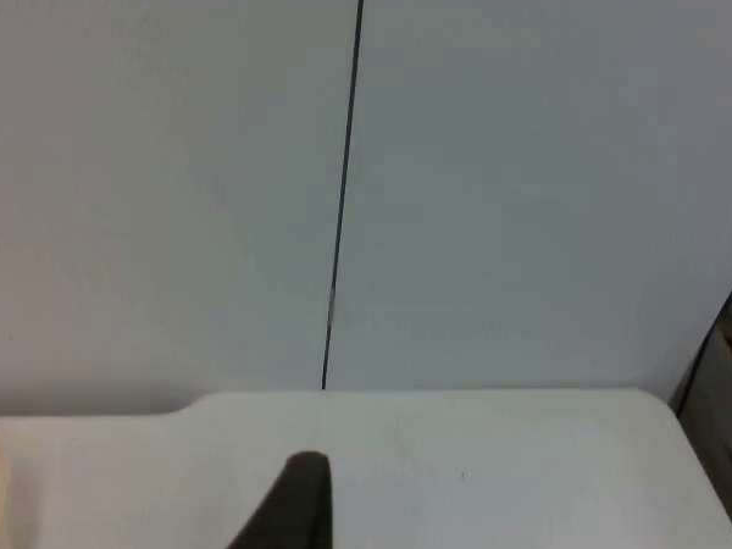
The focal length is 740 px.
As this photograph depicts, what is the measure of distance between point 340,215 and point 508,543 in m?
0.33

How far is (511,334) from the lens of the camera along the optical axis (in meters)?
0.77

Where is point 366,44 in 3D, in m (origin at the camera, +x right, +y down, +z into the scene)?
(0.000, -0.166, 0.547)

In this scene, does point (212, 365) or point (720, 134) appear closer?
point (720, 134)

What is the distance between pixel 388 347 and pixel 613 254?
0.24 meters

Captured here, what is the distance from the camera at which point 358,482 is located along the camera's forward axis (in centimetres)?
70.3

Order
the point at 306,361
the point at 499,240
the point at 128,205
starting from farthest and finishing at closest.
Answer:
1. the point at 306,361
2. the point at 499,240
3. the point at 128,205

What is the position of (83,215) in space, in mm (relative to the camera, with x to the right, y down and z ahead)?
(-231, -48, 614)

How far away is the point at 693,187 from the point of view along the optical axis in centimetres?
66.9

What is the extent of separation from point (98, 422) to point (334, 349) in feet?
0.79

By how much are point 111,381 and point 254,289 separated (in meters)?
0.19

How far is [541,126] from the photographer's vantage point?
609 millimetres

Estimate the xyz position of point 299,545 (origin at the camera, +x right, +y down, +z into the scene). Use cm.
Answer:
(-0.7, 3.1, 8.3)

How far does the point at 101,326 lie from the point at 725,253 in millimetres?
598

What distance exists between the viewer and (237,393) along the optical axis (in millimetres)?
777

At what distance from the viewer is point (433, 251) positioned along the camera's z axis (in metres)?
0.68

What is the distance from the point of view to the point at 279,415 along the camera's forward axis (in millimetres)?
759

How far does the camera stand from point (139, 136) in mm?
574

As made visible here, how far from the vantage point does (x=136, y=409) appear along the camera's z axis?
0.78 metres

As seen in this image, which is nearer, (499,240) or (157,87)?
(157,87)

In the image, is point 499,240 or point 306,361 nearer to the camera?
point 499,240

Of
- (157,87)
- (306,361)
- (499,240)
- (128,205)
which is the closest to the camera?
(157,87)

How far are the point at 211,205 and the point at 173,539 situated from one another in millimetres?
288
